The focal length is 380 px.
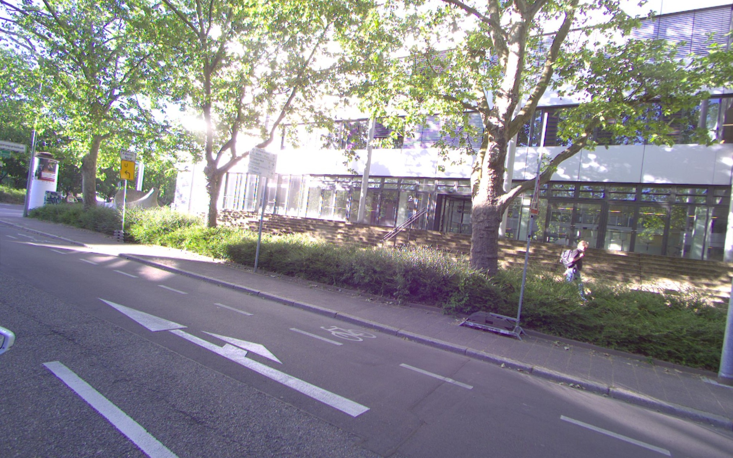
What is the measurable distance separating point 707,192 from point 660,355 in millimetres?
14784

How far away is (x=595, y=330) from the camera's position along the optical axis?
7.13 metres

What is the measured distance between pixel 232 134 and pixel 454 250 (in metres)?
10.3

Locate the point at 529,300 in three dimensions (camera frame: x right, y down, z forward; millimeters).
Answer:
(3359, 1228, 7844)

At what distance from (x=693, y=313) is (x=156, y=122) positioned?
955 inches

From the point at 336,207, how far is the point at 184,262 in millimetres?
18990

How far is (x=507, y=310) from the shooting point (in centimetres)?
772

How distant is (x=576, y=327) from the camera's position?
23.5ft

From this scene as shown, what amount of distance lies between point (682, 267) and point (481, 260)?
29.0ft

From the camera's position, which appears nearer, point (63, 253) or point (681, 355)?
point (681, 355)

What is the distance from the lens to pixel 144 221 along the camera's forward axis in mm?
14997

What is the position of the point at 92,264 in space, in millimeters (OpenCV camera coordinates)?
(-7119, 625, 9738)

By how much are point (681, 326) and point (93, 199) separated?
77.6ft

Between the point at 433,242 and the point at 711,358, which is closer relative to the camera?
the point at 711,358

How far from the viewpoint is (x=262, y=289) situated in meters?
9.03

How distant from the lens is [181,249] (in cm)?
1381

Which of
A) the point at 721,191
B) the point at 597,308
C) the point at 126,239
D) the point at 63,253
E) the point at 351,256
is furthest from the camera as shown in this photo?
the point at 721,191

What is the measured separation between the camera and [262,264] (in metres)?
11.6

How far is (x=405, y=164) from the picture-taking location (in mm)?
23516

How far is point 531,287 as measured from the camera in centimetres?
799

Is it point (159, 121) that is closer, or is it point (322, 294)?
point (322, 294)

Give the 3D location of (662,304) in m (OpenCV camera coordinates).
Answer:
(5.81, 1.25, 7.44)

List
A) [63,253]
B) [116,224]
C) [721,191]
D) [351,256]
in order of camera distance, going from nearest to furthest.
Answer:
[351,256]
[63,253]
[116,224]
[721,191]
